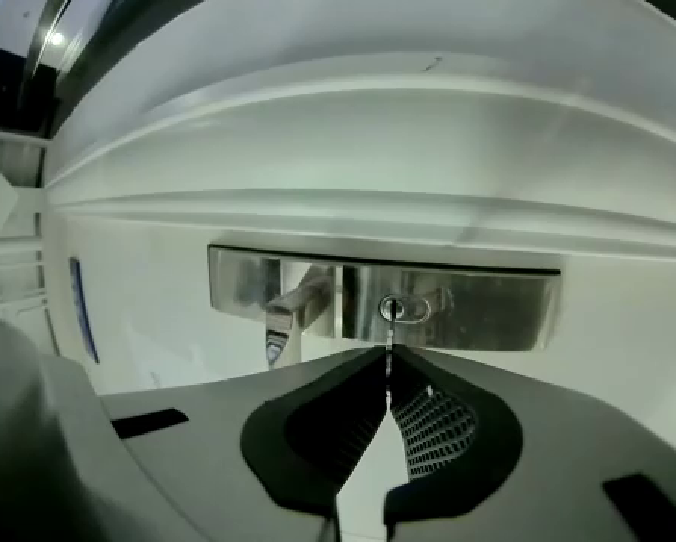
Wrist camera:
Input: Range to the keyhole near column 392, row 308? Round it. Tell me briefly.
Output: Its depth is about 18 centimetres.
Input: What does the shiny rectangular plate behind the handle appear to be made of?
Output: It appears to be made of metal.
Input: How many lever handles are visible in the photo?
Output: One lever handle
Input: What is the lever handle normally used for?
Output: It is normally used to open a door by hand.
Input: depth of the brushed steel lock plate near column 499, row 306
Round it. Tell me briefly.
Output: It's about 15 centimetres away.
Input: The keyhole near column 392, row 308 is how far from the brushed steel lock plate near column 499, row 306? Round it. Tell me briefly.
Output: Roughly 8 centimetres.
